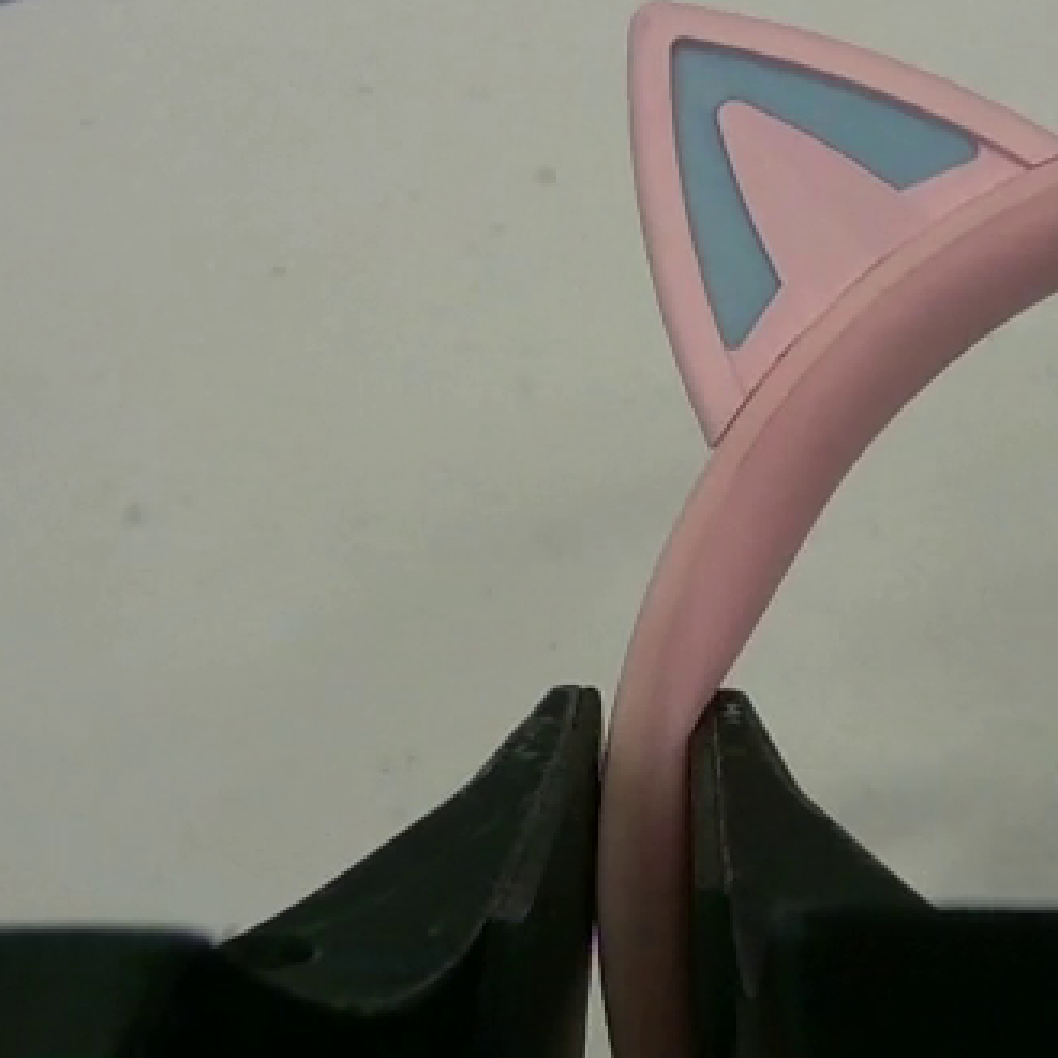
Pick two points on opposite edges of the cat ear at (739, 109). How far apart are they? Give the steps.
True span ≈ 3.9 cm
Edges: (653, 4), (869, 268)
Span in the image = √((869 − 653)² + (268 − 4)²) = 341 px
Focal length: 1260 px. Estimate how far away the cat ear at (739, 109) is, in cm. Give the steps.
Depth = focal length × true span ÷ span in the image = 1260 × 3.9 ÷ 341 = 14.4 cm
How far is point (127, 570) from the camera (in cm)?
39.2
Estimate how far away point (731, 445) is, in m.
0.126
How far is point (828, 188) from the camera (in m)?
0.137
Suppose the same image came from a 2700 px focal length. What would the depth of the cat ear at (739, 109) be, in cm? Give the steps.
Depth = focal length × true span ÷ span in the image = 2700 × 3.9 ÷ 341 = 30.9 cm
